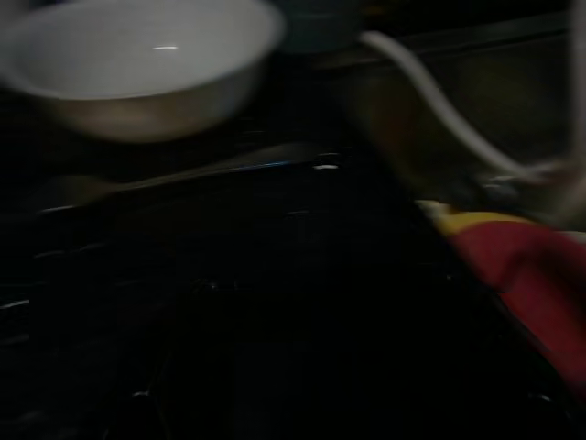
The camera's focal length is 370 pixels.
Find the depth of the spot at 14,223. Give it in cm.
About 19.1 cm.
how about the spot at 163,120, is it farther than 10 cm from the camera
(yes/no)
Yes.
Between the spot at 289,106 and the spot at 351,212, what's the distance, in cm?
About 11.0 cm.
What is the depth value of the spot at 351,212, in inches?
About 7.9 in.
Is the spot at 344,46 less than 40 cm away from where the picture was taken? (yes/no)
Yes.
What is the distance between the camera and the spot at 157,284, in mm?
About 167 mm.
